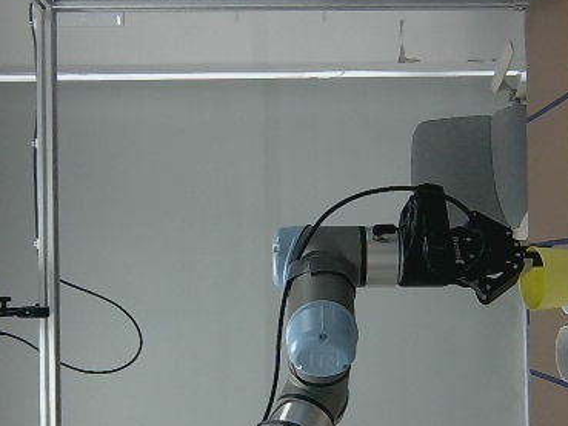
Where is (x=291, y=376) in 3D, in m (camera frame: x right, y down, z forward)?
(0.009, 0.183, 0.791)

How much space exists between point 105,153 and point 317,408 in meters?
1.978

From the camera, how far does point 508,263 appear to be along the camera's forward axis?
837 millimetres

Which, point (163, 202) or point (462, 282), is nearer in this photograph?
point (462, 282)

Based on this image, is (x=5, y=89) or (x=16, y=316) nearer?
(x=16, y=316)

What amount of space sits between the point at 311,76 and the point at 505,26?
70.3cm

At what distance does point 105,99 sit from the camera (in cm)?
259.5

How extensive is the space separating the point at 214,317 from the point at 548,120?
1553mm

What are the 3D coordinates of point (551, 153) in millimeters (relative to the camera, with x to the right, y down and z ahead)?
(462, -103, 1247)

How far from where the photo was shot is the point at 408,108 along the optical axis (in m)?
2.575

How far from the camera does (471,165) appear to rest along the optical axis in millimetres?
2194

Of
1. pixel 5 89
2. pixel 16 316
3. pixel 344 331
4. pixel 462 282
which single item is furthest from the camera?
pixel 5 89

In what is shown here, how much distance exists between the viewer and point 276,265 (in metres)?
0.862

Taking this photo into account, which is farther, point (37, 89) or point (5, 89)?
point (5, 89)

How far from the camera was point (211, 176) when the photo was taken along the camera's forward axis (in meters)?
2.574

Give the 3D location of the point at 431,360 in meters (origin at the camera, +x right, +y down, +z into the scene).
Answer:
(0.528, 0.528, 2.523)

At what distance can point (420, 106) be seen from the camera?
2.574m

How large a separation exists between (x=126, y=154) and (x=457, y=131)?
115.1 centimetres

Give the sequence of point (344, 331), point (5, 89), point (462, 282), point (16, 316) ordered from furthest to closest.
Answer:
point (5, 89)
point (16, 316)
point (462, 282)
point (344, 331)

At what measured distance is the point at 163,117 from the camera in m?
2.589

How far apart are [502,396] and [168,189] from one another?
1.403 metres

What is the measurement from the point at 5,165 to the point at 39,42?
4.318 ft

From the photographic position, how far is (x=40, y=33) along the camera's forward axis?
135.9cm
